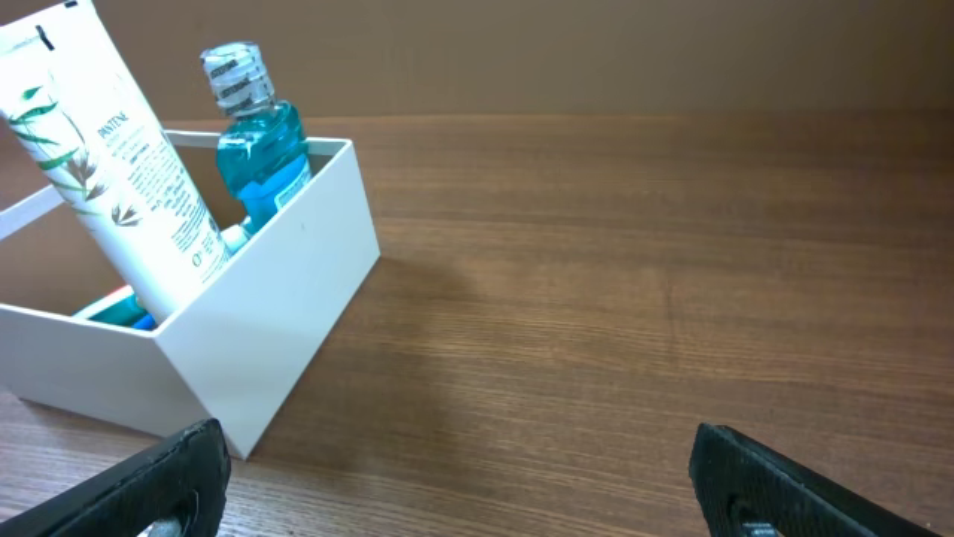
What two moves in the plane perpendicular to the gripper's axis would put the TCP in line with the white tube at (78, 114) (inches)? left 5.9 inches, up 1.9 inches
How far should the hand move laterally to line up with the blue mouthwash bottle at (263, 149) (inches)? left 4.8 inches
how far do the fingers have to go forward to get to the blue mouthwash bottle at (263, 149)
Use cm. roughly 21.0 centimetres
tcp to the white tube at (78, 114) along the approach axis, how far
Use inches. roughly 4.5 inches
